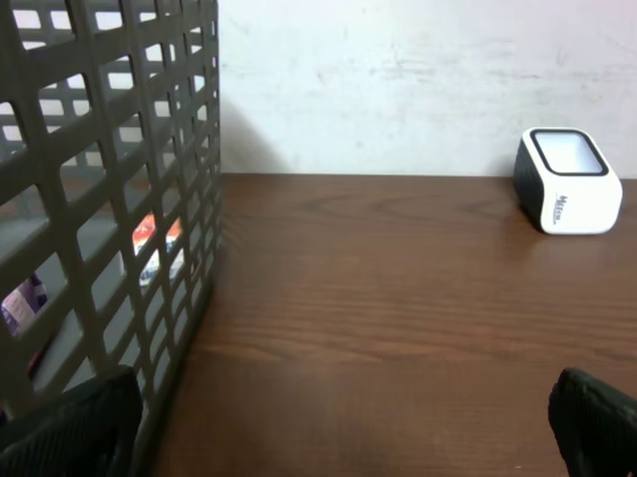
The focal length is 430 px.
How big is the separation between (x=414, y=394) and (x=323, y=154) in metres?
0.381

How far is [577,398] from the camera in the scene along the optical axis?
0.270ft

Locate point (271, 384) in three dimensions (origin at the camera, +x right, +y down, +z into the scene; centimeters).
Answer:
(-3.3, 10.3, 30.3)

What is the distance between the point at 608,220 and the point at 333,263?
0.307 m

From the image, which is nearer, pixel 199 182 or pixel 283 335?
pixel 199 182

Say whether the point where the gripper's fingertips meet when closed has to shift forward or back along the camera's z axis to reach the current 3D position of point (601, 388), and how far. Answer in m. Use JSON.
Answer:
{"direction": "back", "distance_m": 0.017}

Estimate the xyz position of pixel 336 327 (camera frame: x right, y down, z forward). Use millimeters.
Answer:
(15, 72, 349)

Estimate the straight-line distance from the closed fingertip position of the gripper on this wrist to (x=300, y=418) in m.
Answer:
0.204

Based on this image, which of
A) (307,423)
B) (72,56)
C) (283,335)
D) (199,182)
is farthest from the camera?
(283,335)

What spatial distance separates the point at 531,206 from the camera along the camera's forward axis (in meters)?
0.480

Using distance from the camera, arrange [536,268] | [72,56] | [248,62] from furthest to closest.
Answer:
1. [248,62]
2. [536,268]
3. [72,56]

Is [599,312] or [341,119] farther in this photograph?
[341,119]

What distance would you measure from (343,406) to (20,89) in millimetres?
246

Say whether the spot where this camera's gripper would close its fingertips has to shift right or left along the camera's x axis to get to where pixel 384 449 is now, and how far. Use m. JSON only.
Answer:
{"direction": "right", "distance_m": 0.036}

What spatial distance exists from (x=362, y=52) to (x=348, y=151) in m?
0.129

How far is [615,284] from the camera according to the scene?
0.387 m

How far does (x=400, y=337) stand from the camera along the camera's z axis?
33.8 cm

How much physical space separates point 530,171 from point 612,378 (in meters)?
0.254

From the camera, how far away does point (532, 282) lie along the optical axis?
0.391 m

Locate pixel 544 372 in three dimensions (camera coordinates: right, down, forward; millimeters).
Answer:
(165, 98, 304)

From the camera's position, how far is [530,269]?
1.344 feet

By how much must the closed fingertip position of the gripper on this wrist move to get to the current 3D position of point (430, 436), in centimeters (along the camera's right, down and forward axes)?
(6.6, 9.1, 17.1)

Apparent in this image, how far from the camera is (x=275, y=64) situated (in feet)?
1.762

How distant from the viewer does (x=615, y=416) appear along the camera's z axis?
7.2 cm

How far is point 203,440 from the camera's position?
0.269m

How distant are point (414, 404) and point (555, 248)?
0.863 ft

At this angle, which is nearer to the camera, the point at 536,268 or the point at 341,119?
the point at 536,268
